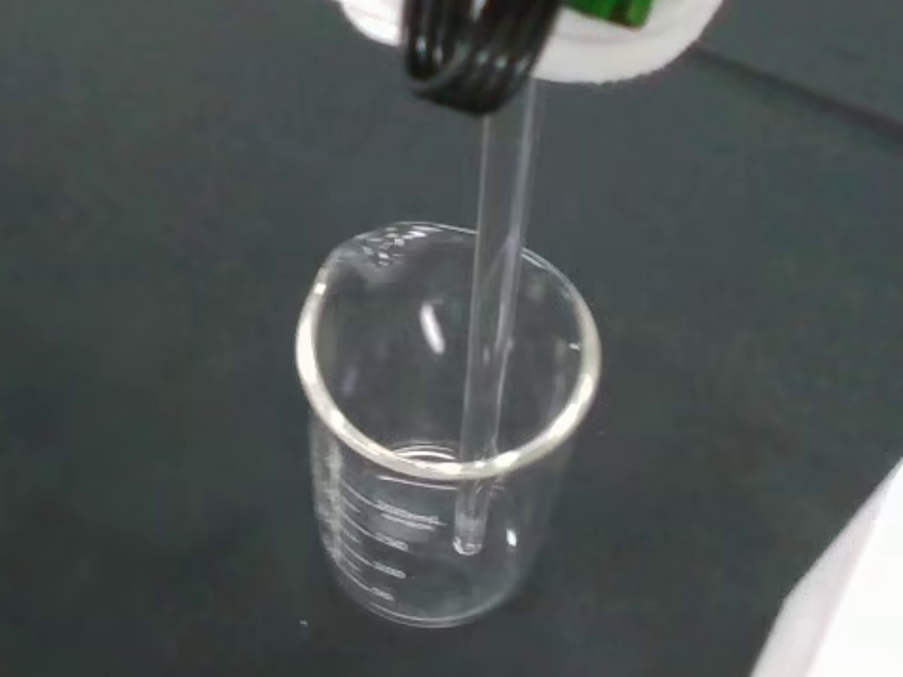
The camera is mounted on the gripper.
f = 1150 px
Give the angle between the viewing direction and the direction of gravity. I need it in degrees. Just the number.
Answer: 35
